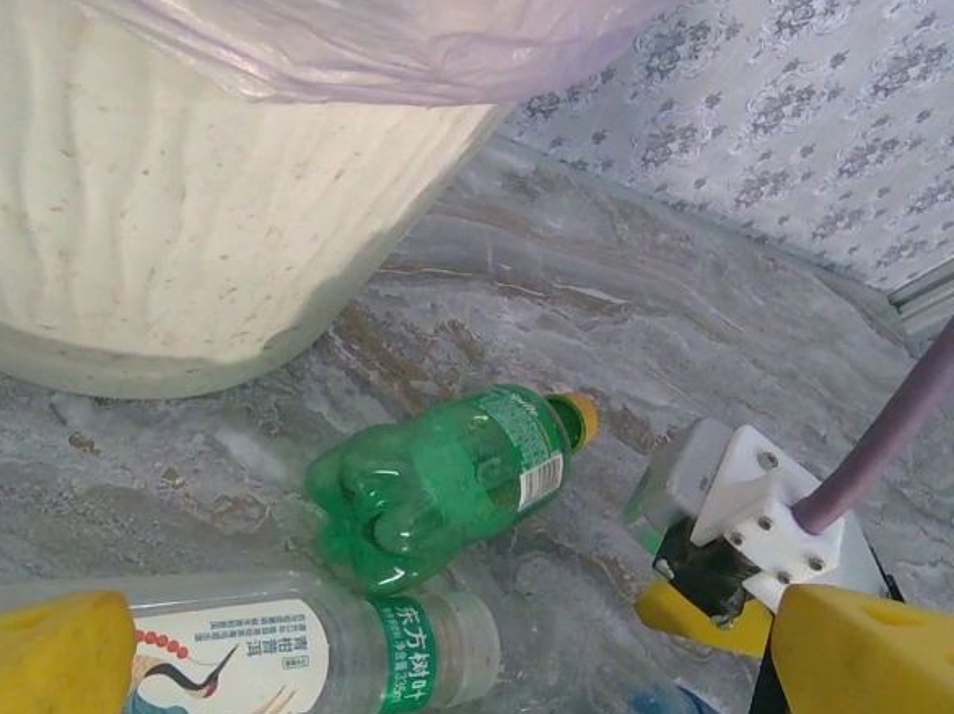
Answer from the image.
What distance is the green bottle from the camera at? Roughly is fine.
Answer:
0.23m
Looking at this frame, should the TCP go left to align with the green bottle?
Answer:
yes
